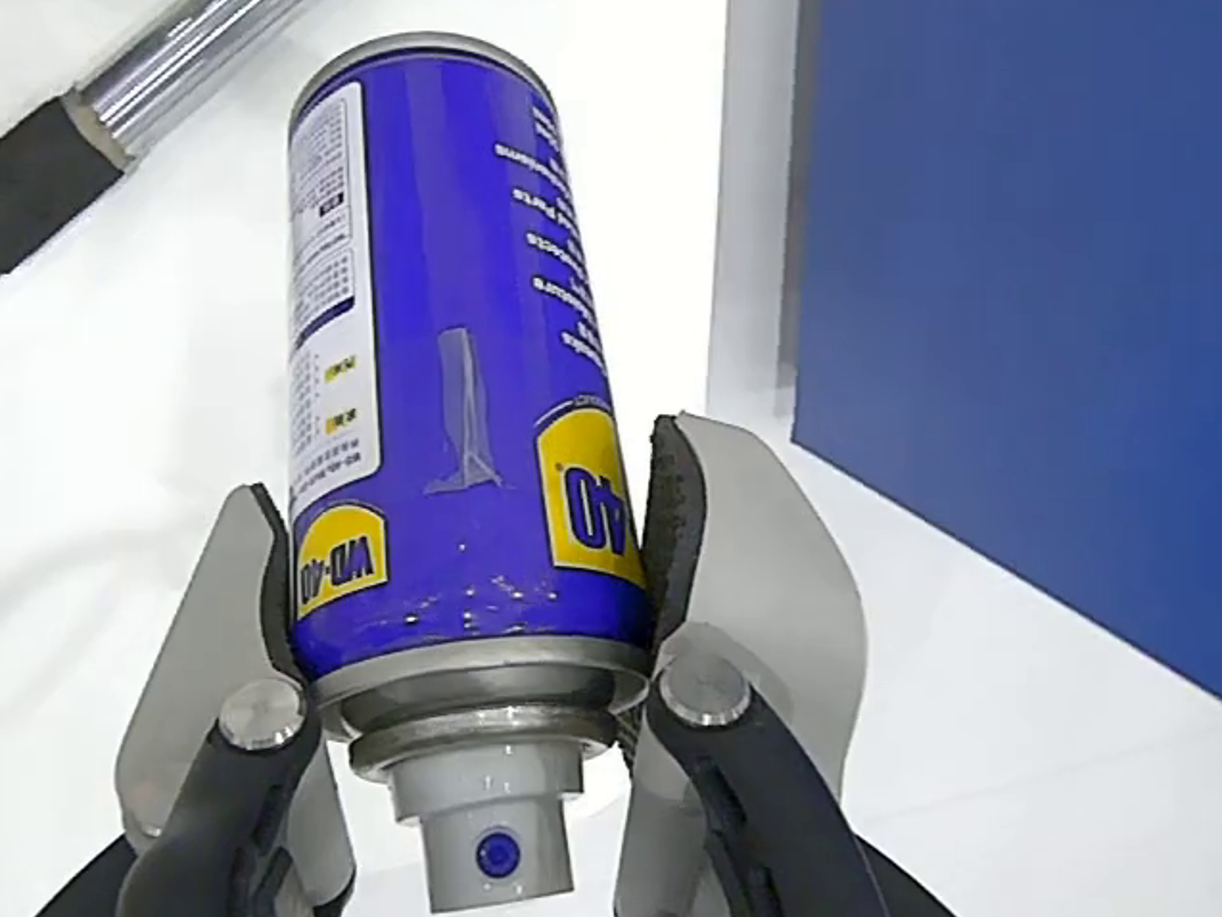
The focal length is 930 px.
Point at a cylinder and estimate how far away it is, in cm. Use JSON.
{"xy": [469, 564], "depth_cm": 9.9}
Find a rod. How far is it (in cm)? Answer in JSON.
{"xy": [85, 137], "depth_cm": 17.2}
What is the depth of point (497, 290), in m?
0.114
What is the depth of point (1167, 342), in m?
0.527
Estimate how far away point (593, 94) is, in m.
0.215
